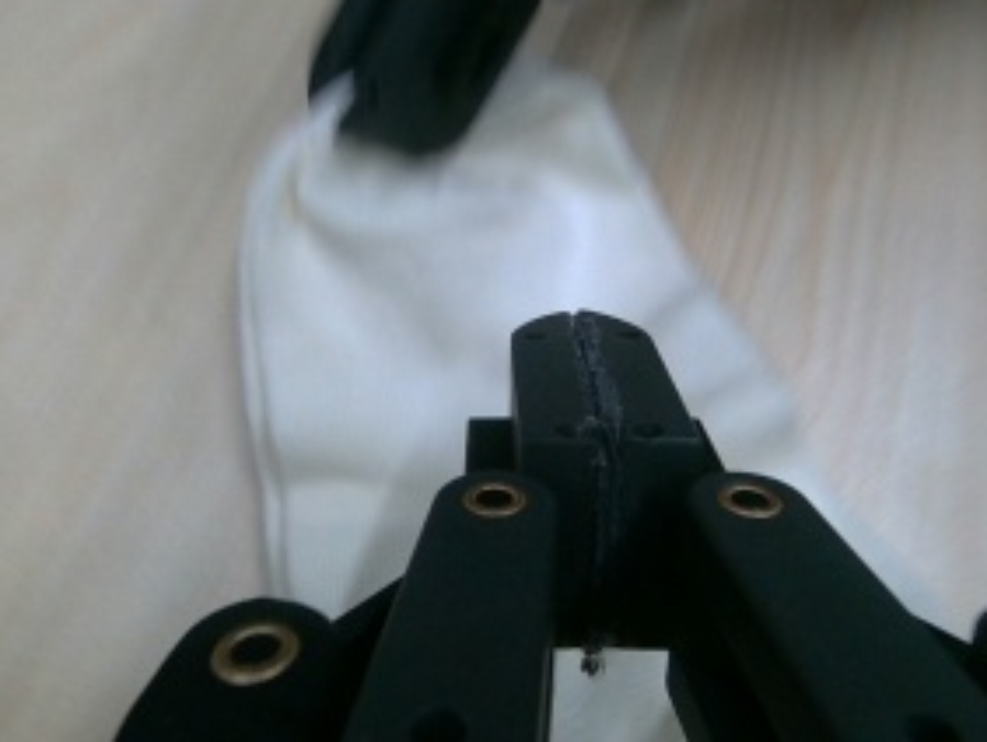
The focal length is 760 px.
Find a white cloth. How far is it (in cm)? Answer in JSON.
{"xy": [411, 257], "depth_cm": 15.4}
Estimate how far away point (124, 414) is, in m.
0.14
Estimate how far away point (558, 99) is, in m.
0.18
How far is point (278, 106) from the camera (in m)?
0.18
